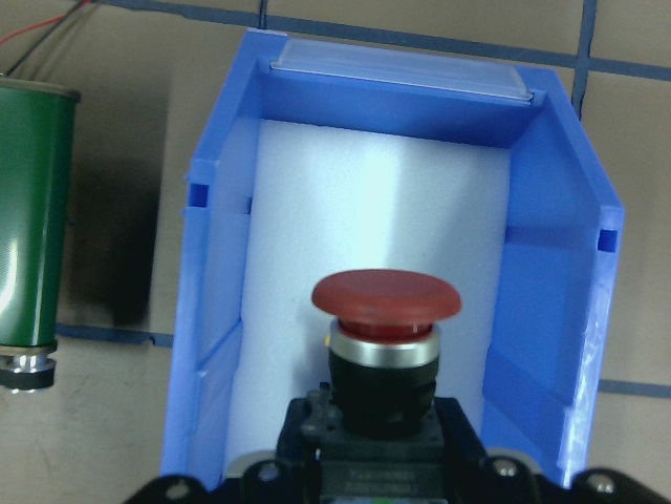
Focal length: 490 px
Operator: What's the distance to the spot at pixel (x=177, y=386) from the camera position? Use inches.
Robot: 8.8 inches.
Operator: Roughly how far is the spot at pixel (x=591, y=381) from the spot at pixel (x=192, y=429) in the actual scene? Use inches.
Robot: 7.5 inches.
Operator: Give me the depth of the spot at pixel (x=250, y=252). Use inches.
Robot: 12.9 inches.
